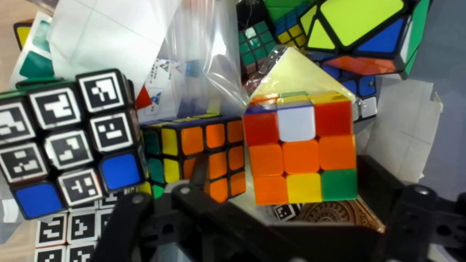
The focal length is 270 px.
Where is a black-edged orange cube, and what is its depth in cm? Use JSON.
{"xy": [216, 136], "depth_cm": 15.9}
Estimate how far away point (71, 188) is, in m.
0.12
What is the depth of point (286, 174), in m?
0.15
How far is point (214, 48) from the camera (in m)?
0.18
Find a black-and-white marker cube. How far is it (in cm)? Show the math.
Pixel: (69, 142)
Edge pixels: (62, 132), (73, 167)
Apparent span = sqrt((73 - 62)^2 + (167 - 132)^2) = 37 px
Physical span ≈ 1.5 cm
Distance = focal length * physical span / apparent span = 270 * 1.5 / 37 = 10.9 cm
